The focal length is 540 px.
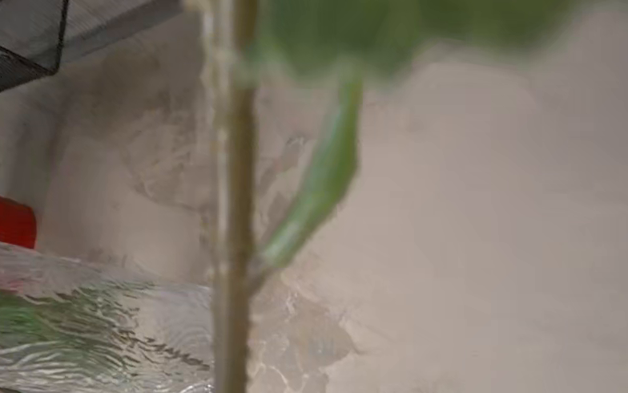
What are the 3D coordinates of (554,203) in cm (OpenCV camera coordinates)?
(11.2, 0.5, 28.3)

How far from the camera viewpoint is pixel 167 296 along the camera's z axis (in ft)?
1.061

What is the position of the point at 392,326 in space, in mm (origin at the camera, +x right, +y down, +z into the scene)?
(41, 69, 306)

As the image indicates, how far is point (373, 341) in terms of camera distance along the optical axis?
31.0 centimetres

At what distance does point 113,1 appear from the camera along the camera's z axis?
0.582 metres

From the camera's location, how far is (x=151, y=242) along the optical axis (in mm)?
447

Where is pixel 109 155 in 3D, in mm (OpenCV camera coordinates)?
(-208, -38, 524)

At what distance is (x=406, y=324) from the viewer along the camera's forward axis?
11.89 inches

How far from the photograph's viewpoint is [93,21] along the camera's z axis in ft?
2.027

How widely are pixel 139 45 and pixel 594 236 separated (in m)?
0.446

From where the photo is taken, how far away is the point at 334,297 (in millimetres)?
332

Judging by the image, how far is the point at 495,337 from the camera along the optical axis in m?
0.277

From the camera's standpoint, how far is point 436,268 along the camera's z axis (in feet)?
0.996
